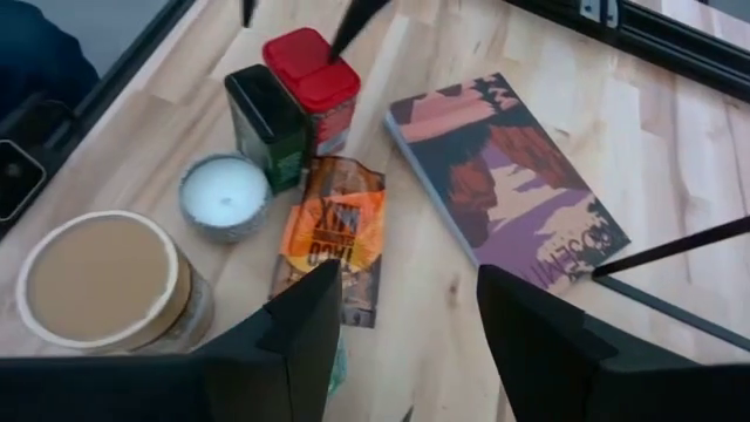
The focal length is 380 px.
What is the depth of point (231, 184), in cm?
26.7
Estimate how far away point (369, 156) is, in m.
0.34
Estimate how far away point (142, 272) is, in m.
0.16
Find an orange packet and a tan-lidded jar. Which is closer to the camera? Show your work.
Orange packet: at (336, 218), depth ≈ 29.2 cm
Tan-lidded jar: at (113, 292), depth ≈ 15.7 cm
Depths: 15.7 < 29.2
Closer: tan-lidded jar
